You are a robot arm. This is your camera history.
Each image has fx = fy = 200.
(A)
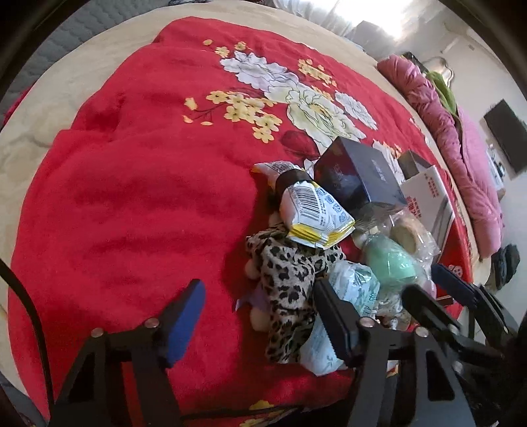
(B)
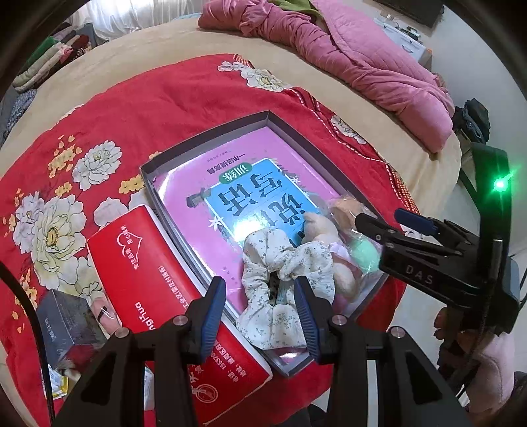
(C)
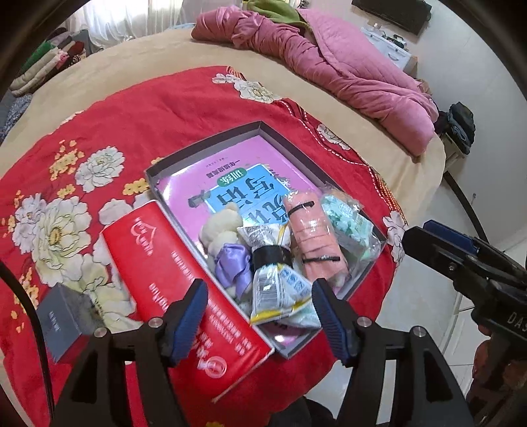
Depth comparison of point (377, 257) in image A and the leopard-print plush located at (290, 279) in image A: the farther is point (377, 257) in image A.
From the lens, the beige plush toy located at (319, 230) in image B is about 19.8 cm away.
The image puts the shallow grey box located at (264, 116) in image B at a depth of 29.6 cm.
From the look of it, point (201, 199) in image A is 15.1 cm from the camera.
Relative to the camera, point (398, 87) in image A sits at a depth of 72.3 cm.
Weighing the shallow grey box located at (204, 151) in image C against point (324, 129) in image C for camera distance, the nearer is the shallow grey box located at (204, 151) in image C.
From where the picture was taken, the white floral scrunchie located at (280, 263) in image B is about 16.4 cm away.
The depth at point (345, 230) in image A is 14.2 cm.
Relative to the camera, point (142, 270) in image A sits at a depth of 11.8 cm.
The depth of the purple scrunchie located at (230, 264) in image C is 18.8 cm.
